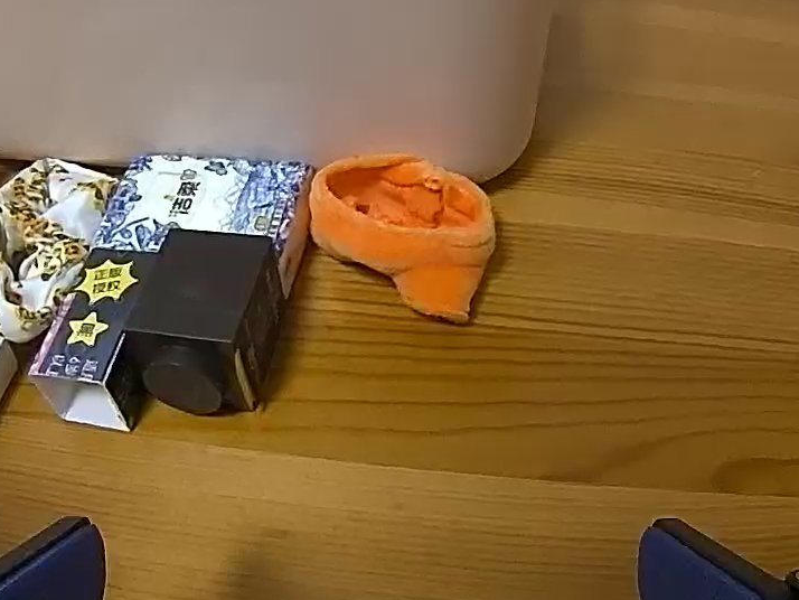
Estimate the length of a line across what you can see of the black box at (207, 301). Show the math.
Actual span ≈ 5.1 cm
Edge pixels: (184, 409), (222, 232)
Apparent span = √((222 - 184)² + (409 - 232)²) = 181 px
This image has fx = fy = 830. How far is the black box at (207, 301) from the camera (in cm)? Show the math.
Depth = focal length × actual span / apparent span = 830 × 5.1 / 181 = 23.4 cm
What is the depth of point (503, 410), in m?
0.23
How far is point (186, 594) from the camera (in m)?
0.20
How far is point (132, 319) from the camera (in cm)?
21.7
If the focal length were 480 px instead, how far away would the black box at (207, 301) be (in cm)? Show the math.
Depth = focal length × actual span / apparent span = 480 × 5.1 / 181 = 13.5 cm
